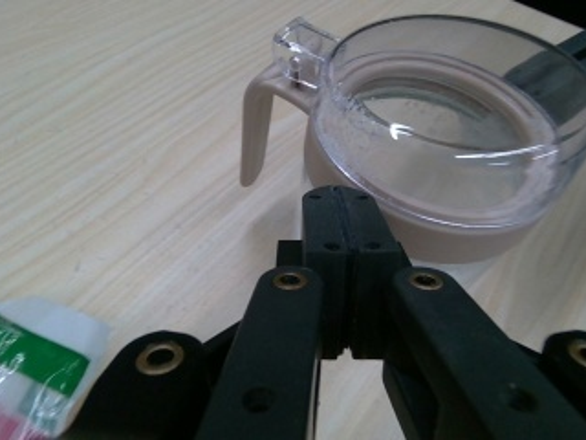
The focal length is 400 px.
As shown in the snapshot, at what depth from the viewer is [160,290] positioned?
0.181m

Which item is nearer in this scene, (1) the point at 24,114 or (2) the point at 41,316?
(2) the point at 41,316

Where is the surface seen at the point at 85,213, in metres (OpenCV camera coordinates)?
(-0.105, -0.003, 0.202)

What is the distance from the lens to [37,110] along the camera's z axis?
0.243 m

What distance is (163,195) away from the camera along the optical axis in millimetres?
213

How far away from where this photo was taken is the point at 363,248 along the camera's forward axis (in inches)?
3.23

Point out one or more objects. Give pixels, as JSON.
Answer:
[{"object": "jug", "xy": [453, 149]}]

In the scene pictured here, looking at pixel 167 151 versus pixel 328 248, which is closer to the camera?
pixel 328 248

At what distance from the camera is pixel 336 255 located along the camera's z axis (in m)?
0.082

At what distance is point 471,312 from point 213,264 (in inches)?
5.65

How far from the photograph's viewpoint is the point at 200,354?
0.062m

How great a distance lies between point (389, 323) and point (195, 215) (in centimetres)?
14.7

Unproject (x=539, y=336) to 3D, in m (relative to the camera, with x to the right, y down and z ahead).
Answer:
(0.116, 0.055, 0.182)

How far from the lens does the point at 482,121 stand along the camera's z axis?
11.7 centimetres

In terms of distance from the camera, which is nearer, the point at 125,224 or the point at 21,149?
the point at 125,224

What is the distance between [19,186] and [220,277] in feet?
0.392

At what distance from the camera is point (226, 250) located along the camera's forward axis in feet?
0.643

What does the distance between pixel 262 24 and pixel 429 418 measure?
1.059 ft
